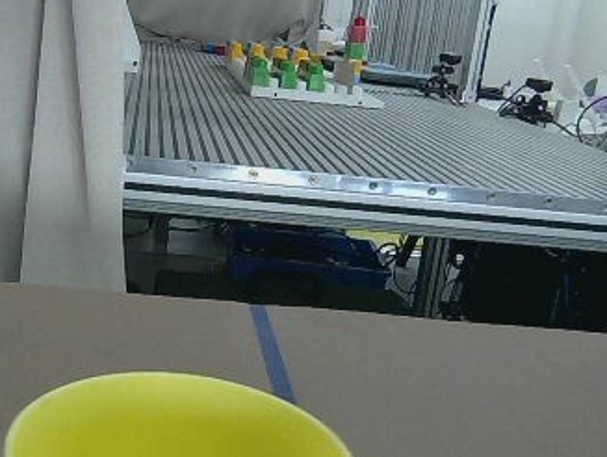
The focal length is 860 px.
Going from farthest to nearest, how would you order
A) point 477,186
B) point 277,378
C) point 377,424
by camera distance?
point 477,186
point 277,378
point 377,424

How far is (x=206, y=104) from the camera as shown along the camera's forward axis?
1.664m

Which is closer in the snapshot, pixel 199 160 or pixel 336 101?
pixel 199 160

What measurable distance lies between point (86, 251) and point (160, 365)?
2.002ft

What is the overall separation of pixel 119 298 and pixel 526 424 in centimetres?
23.6

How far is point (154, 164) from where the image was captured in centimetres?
109.0

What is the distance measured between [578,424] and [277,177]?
713 millimetres

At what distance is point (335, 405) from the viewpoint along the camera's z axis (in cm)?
41.7

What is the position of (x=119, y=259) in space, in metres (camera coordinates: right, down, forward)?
(-0.218, 0.037, 1.011)

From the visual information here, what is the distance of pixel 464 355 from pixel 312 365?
3.84 inches

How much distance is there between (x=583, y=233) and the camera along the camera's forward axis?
1191 mm

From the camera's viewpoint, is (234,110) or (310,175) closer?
(310,175)

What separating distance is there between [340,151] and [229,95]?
1.958 feet

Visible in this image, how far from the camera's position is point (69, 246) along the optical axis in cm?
101.1

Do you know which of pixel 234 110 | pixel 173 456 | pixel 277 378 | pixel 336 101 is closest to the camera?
pixel 173 456

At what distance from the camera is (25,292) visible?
49.8cm

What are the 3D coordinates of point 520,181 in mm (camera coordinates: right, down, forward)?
(306, -67, 1270)

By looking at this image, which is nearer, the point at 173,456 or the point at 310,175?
the point at 173,456

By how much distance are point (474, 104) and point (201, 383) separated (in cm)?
220.2

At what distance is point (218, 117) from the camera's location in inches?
58.71

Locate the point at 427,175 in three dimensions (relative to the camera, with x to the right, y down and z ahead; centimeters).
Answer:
(16.8, -7.2, 120.7)

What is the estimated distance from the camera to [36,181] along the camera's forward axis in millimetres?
1000

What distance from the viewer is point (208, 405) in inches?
8.75
